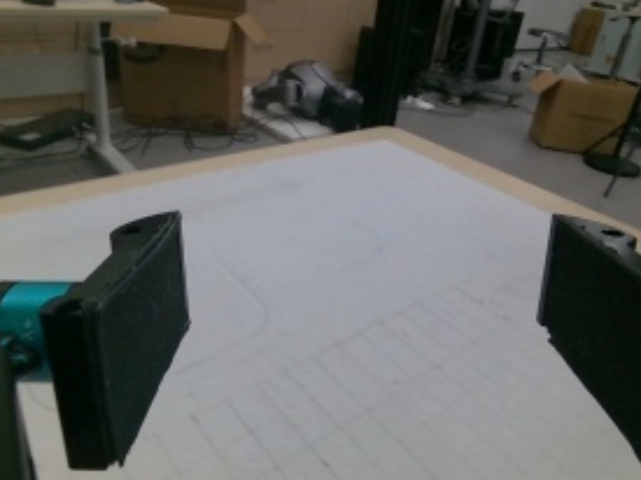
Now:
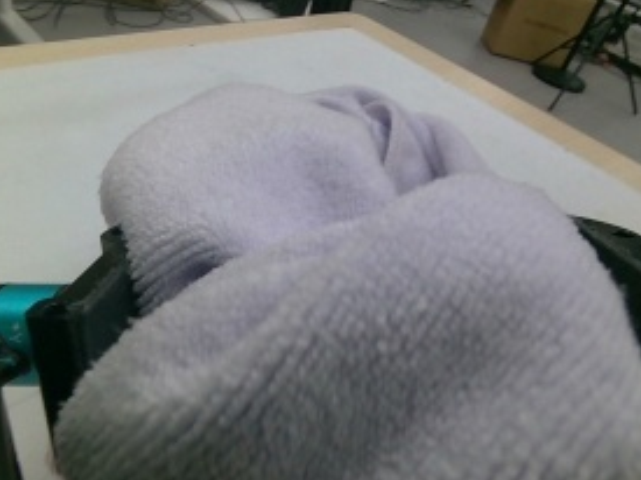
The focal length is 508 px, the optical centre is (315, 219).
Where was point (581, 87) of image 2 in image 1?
[636, 171]
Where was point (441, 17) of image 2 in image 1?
[488, 118]
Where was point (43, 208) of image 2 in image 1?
hidden
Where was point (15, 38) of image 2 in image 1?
[112, 168]
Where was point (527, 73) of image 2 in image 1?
[579, 163]
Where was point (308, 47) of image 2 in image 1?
[349, 158]
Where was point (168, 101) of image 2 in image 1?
[244, 203]
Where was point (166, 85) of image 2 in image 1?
[242, 192]
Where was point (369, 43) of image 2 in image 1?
[398, 150]
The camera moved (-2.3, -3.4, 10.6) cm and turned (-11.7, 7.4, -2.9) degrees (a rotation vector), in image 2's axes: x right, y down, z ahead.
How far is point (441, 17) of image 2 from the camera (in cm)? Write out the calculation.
Match in image 1: (488, 118)
Lens distortion: small
Without the rotation = (488, 118) rotated by (11.7, -7.4, 2.9) degrees = (433, 18)
Disparity in x = 433 - 441 = -8 px, too small to triangulate
Estimated depth ≈ 296.4 cm
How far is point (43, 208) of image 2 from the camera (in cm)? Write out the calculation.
Match in image 1: hidden, so can't triangulate
Estimated depth ≈ 23.8 cm
